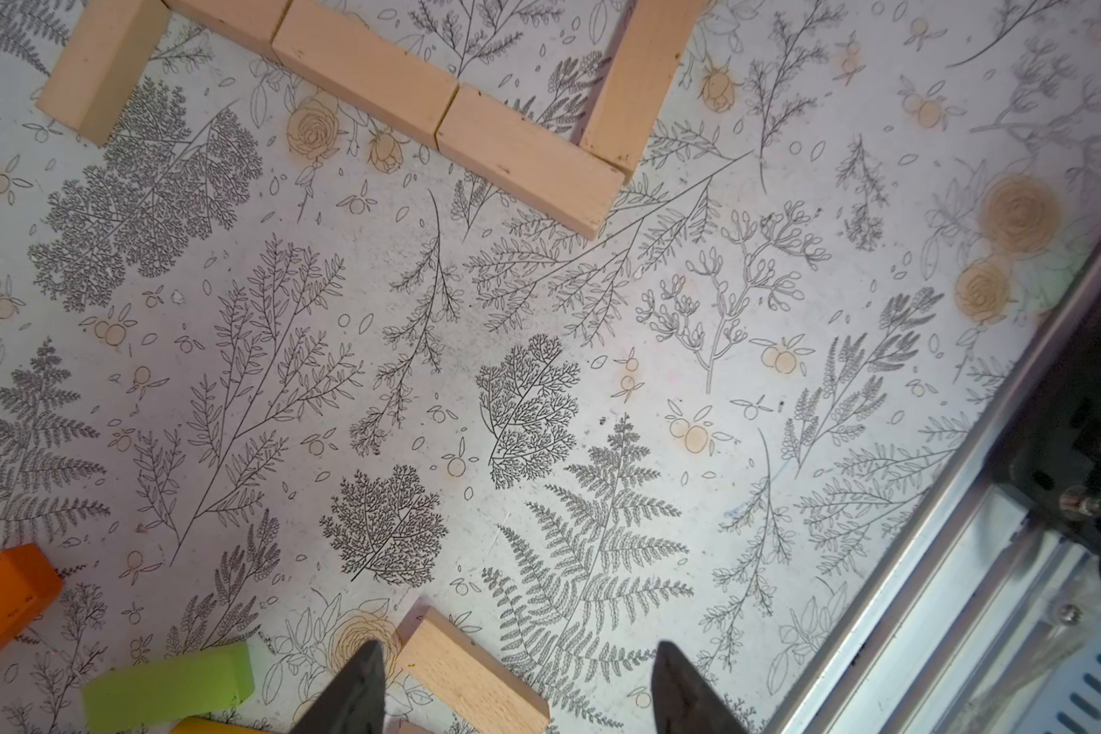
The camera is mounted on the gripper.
Checking: how far is the green block at <199, 682> from my camera right now in metres? Roughly is fine. Leave out the unit.

0.21

How long would the green block at <199, 682> be if I held it up to a ruler in metres? Roughly is fine. Leave out the unit.

0.08

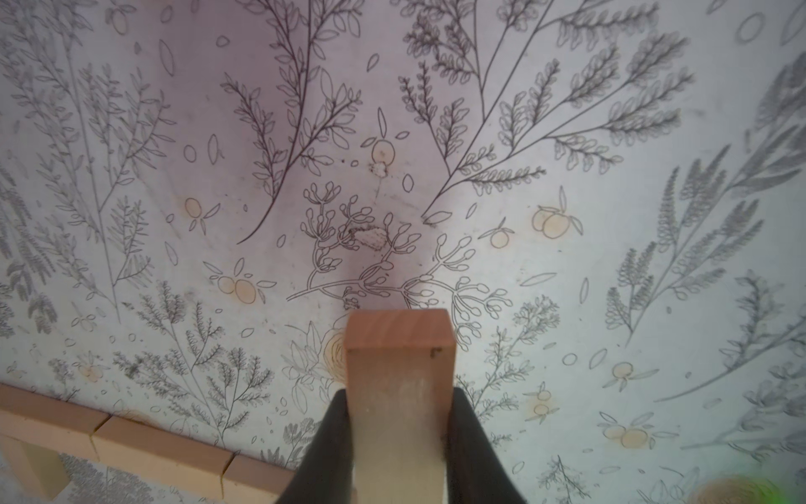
Checking: how far is the short tan block at <174, 460> from my camera right now in metres? Roughly is fine. Leave out the unit.

0.18

How long would the short tan block at <174, 460> be if I held it up to a ruler in metres? Roughly is fine. Leave out the unit.

0.09

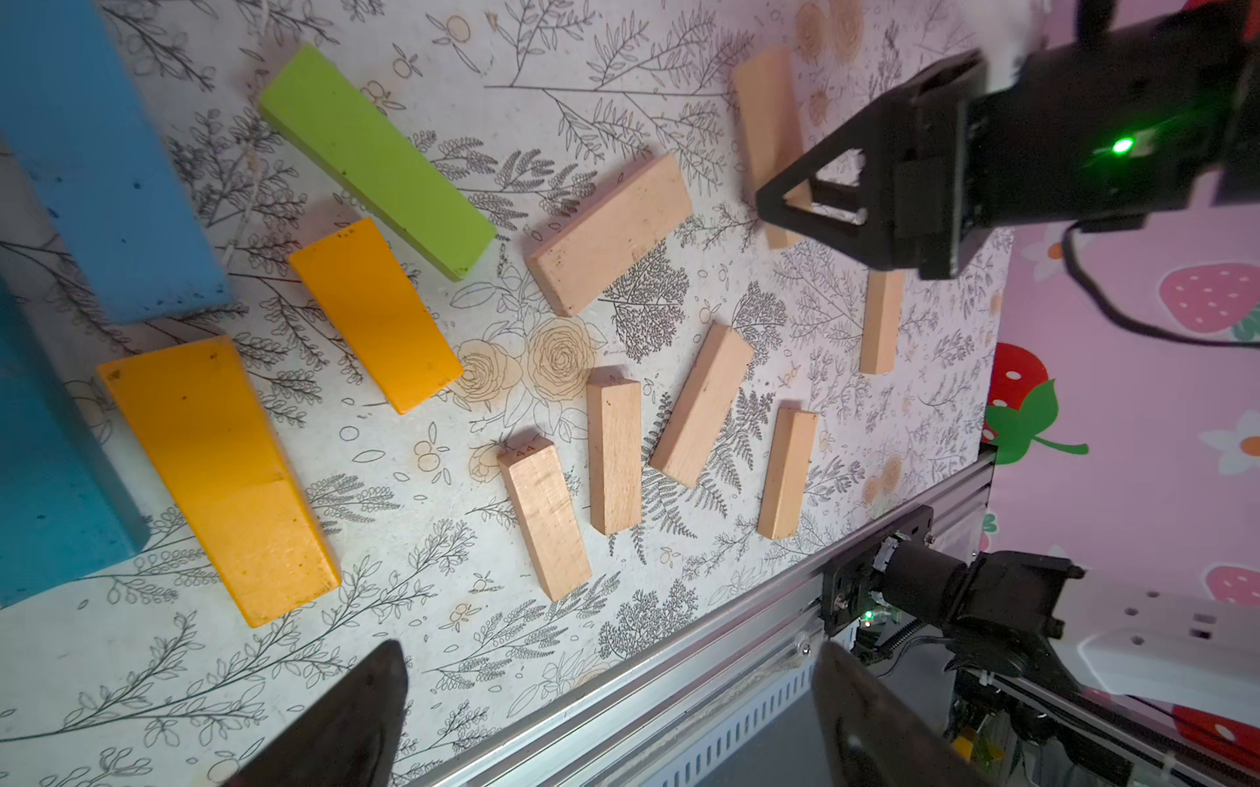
Checking: how far is the green block at <312, 105> from my camera right now in metres? Roughly is fine. Leave out the unit.

0.14

How long would the yellow block at <181, 391> be if I held it up to a ruler in metres? Roughly is fine. Leave out the unit.

0.09

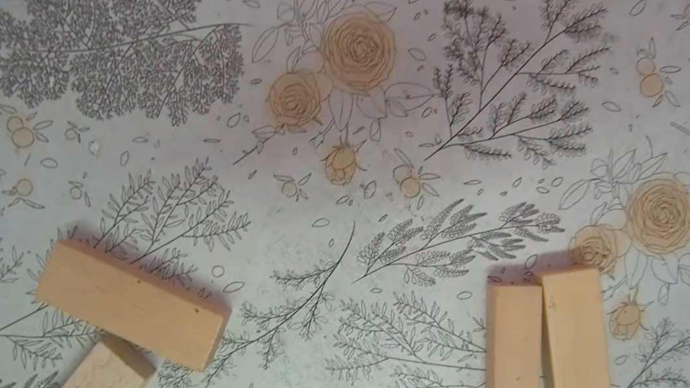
Checking: how far is the plain tan wooden bar at <514, 304> from my camera right now in metres? Roughly is fine. Leave out the unit.

0.23

How long would the plain tan block at <102, 290> be if I held it up to a ruler in metres? Roughly is fine. Leave out the unit.

0.09

